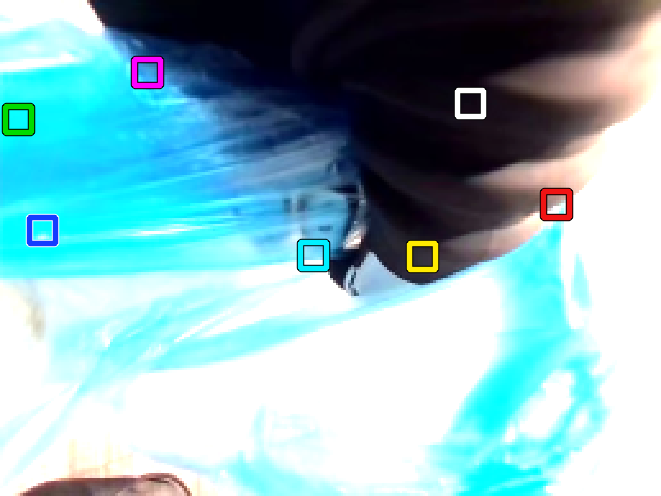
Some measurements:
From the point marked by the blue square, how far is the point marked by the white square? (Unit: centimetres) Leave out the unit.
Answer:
18.8
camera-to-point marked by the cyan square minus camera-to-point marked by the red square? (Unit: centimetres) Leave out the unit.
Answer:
2.8
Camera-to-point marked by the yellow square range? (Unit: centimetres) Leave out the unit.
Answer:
8.4
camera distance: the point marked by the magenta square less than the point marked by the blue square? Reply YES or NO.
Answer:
YES
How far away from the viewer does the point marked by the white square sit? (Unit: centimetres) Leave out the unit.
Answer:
6.3
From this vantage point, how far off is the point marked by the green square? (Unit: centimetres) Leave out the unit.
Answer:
14.2
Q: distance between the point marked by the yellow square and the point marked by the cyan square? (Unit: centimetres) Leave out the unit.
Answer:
3.6
